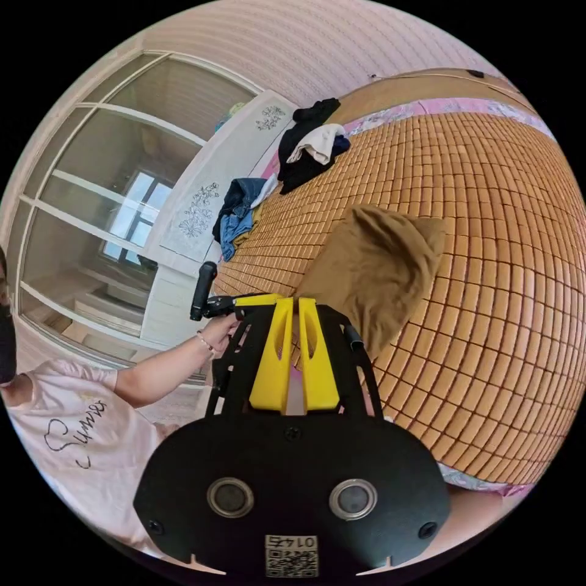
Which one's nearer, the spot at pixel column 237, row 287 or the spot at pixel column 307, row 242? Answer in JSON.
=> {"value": "spot at pixel column 307, row 242"}
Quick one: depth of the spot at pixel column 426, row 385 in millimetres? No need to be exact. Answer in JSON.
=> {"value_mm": 167}
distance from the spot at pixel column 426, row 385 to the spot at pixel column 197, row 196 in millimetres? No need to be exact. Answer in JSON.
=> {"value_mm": 1365}
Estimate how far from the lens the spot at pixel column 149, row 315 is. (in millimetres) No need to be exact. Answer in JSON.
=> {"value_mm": 1063}
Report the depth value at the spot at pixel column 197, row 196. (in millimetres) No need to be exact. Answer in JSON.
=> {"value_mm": 919}
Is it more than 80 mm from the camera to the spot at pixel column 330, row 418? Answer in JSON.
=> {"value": false}
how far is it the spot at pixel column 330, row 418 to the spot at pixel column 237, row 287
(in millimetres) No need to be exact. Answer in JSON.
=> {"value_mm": 706}
